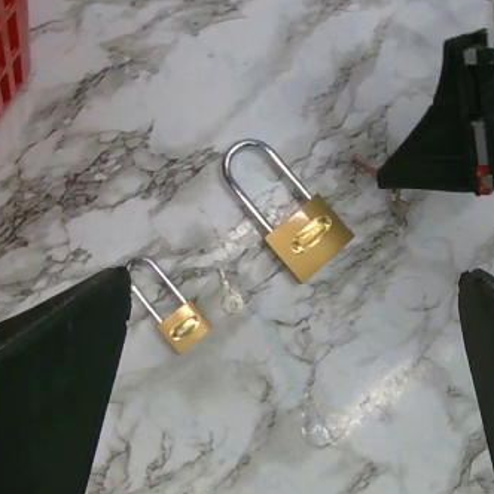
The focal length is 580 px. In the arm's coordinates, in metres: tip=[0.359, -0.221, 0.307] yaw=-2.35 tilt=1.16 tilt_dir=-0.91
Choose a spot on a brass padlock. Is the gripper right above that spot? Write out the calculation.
Brass padlock: at (186, 326)
Going straight down, the gripper lands at: (192, 336)
Offset right in the image ≈ -0.005 m
Offset up in the image ≈ 0.006 m
Image right, in the arm's axes = (cos(yaw), sin(yaw)) = (cos(-2.35), sin(-2.35)) = (-0.703, -0.711)
Image up, in the arm's axes = (-sin(yaw), cos(yaw)) = (0.711, -0.703)
Move = offset right × image right + offset up × image up = -0.005 × (-0.703, -0.711) + 0.006 × (0.711, -0.703) = (0.008, -0.001) m
Goal = tip + move = (0.359, -0.221) + (0.008, -0.001) = (0.367, -0.222) m
Distance to move = √(0.008² + (-0.001)²) = 0.008 m
Lined up (within 0.02 m)? 0.008 < 0.02, so yes
